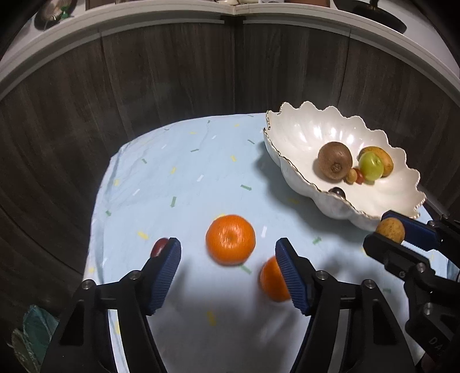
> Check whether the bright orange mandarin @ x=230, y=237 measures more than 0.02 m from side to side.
yep
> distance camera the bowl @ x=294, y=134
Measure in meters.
About 0.293 m.
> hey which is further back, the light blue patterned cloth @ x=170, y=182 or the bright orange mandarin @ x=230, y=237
the light blue patterned cloth
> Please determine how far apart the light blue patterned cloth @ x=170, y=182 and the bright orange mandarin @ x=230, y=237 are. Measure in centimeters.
Approximately 14.0 cm.
